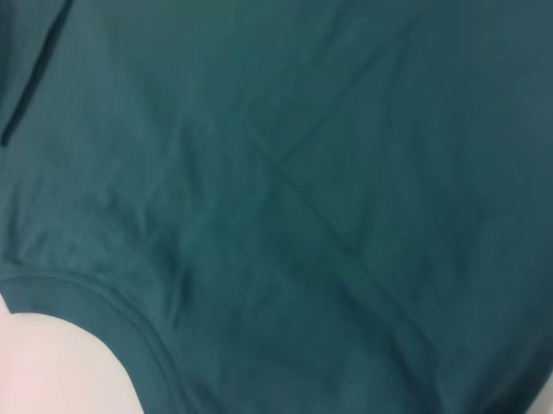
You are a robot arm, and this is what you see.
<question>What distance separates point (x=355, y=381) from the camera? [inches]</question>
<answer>Looks like 8.4 in.</answer>
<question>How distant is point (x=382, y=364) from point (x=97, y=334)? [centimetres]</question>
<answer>Straight line: 16.8 cm.</answer>
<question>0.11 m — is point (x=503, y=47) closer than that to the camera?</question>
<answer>no</answer>
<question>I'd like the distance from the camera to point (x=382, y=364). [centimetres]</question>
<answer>It's 20.8 cm away.</answer>
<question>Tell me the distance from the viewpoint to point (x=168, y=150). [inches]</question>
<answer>11.5 in, roughly.</answer>
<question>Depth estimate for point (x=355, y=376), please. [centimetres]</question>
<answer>21.3 cm from the camera.</answer>
